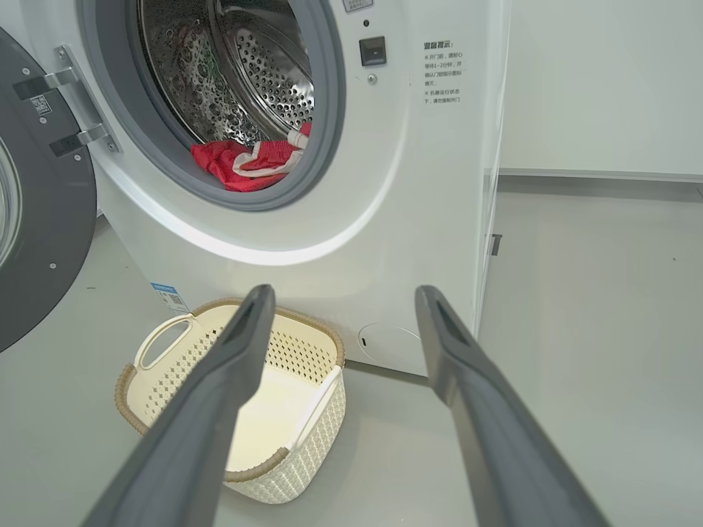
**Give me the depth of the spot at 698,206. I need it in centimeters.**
About 75.0cm.

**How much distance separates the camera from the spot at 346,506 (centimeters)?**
About 39.9cm.

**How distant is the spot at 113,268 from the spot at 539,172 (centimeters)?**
About 112.5cm.

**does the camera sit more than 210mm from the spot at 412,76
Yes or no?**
Yes.

